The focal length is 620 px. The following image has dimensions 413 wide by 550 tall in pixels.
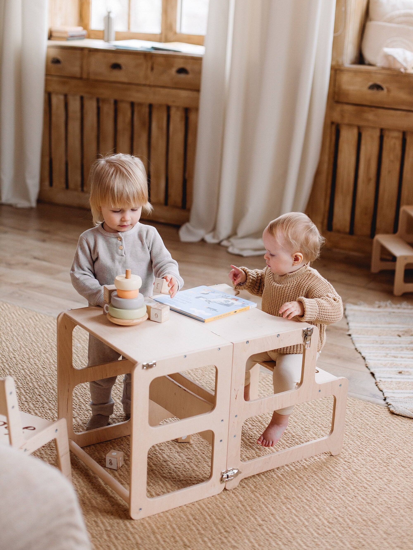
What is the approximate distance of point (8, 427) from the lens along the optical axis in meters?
1.14

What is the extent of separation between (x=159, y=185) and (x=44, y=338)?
1638mm

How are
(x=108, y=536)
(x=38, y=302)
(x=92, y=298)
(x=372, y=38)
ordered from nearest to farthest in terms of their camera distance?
(x=108, y=536) < (x=92, y=298) < (x=38, y=302) < (x=372, y=38)

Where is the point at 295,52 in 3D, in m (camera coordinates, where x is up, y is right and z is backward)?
(1.03, 0.41, -2.87)

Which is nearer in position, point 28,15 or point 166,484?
point 166,484

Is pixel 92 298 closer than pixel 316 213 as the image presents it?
Yes

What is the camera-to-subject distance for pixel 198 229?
330 cm

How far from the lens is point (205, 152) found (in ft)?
10.4

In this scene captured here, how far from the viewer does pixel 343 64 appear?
288 centimetres

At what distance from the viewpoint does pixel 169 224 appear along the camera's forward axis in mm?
3568

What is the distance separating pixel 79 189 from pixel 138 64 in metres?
0.87

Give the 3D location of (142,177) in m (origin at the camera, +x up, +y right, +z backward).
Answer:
(0.24, -0.16, -1.50)

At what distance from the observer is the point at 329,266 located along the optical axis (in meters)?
2.94

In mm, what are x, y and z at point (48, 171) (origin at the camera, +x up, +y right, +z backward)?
(651, -998, -3922)

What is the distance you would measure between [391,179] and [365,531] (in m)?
2.00

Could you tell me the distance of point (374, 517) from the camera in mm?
1333

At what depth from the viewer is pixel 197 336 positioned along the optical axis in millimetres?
1297

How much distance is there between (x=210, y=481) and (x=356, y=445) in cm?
45

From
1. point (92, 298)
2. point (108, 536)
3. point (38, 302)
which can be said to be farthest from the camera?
point (38, 302)

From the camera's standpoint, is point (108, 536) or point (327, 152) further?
point (327, 152)

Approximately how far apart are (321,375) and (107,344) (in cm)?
56

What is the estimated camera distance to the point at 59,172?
153 inches

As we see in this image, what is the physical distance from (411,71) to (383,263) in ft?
2.83
